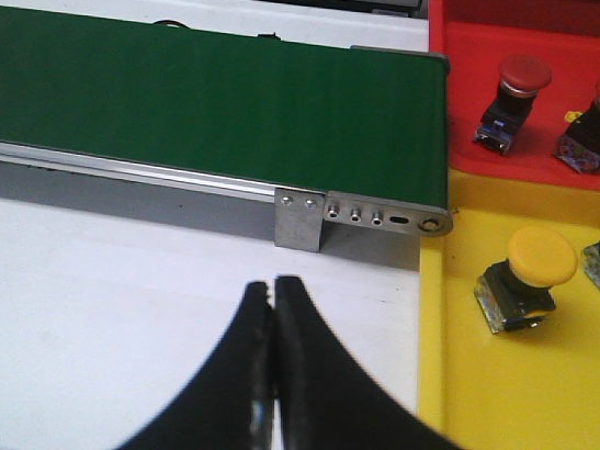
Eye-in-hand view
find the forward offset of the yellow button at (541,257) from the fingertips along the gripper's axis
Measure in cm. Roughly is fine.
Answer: 17 centimeters
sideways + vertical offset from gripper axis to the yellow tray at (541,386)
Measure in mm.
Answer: 162 millimeters right; 167 millimeters down
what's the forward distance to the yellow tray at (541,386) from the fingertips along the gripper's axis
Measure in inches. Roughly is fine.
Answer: 7 inches
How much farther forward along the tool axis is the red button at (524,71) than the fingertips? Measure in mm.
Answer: 308 millimeters
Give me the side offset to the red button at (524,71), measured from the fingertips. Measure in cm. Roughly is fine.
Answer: 18 centimeters right
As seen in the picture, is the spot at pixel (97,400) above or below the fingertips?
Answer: below
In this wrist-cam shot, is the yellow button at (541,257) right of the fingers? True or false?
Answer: true
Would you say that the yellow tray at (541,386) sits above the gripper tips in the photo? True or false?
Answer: false
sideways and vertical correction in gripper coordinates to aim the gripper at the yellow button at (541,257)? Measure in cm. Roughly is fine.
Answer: 15 centimeters right; 8 centimeters down
